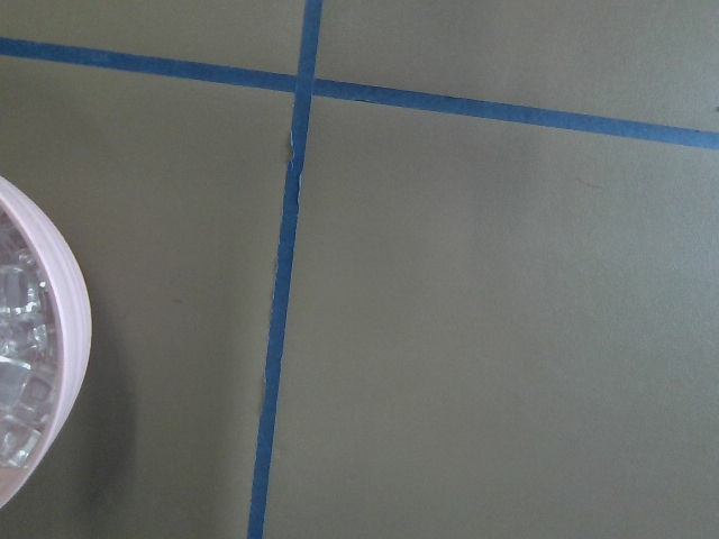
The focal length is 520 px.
distance camera the spot at (258, 155)
Report lengths in meters. Digits only.
Answer: 0.314
camera to the spot at (391, 35) distance pls
Report lengths in meters. Digits only.
Answer: 0.311
Need depth of the spot at (575, 204) from the camera. Report lengths in meters. Digits only.
Answer: 0.327
